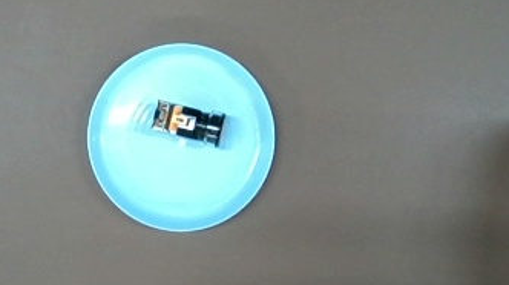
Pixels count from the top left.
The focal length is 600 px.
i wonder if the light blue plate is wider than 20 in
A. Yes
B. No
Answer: B
